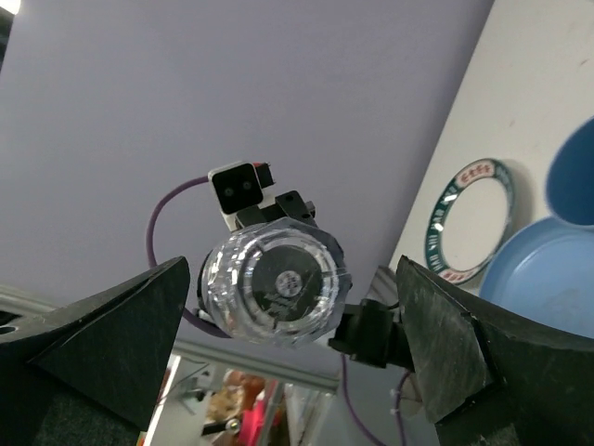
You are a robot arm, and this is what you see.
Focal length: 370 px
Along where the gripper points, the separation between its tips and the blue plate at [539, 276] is 13.1 cm.
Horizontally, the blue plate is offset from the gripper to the right.
